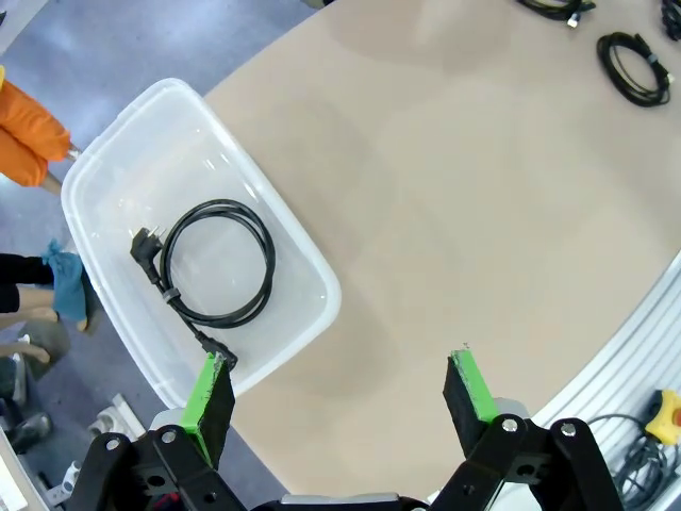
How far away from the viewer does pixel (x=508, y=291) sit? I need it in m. Around 0.419 meters
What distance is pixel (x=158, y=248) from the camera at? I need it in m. Around 0.434 meters
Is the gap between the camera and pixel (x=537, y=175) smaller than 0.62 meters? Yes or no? Yes
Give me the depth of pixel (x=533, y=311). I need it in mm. Around 413 millimeters
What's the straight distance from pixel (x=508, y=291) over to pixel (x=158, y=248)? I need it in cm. Around 42.0 centimeters
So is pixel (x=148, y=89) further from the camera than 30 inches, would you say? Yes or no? No
